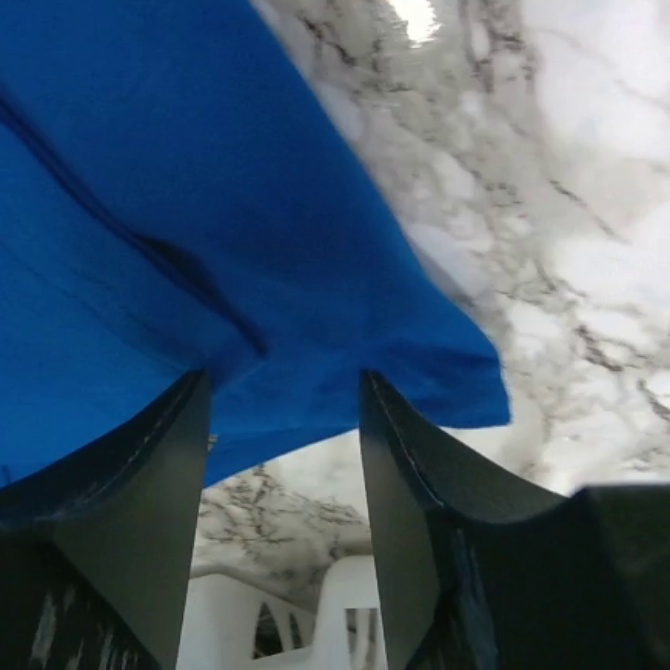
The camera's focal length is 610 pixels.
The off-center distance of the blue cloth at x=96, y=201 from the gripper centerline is four centimetres to the left.
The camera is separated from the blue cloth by twelve centimetres.
